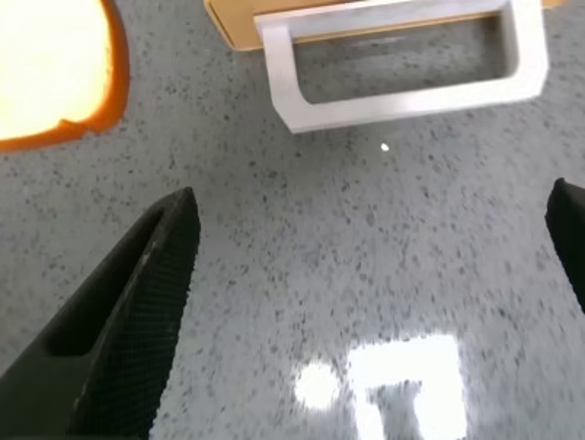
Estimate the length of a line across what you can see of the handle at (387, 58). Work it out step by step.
Physical size ≈ 14.6 cm
Opposite edges: (269, 75), (545, 36)
Size in pixels = sqrt((545 - 269)^2 + (75 - 36)^2) = 279 px
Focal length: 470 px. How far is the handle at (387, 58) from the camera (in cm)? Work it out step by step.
Depth = focal length * physical size / size in pixels = 470 * 14.6 / 279 = 24.6 cm
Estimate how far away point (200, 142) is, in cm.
28.3
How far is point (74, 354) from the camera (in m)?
0.075
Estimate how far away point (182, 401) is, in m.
0.285
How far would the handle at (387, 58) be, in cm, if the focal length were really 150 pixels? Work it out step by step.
Depth = focal length * physical size / size in pixels = 150 * 14.6 / 279 = 7.8 cm
